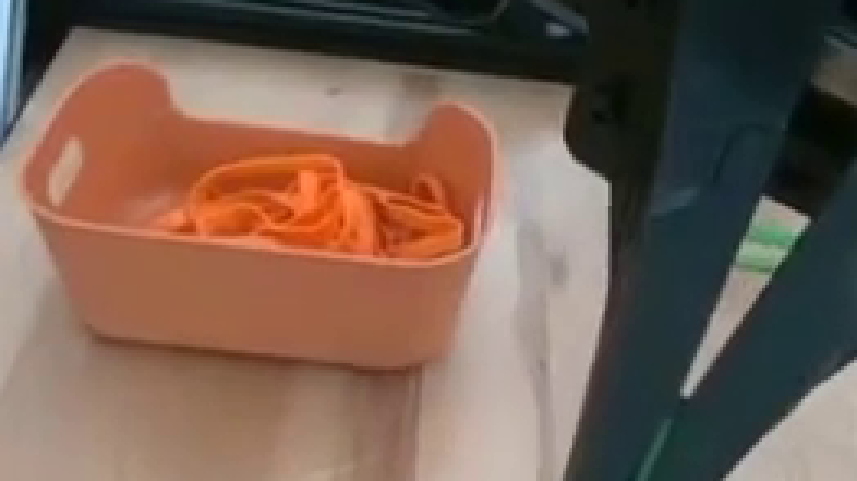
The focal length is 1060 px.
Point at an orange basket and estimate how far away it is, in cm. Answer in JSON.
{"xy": [194, 292], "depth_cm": 34.8}
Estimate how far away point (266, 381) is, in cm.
37.3
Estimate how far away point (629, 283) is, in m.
0.12
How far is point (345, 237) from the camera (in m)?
0.38
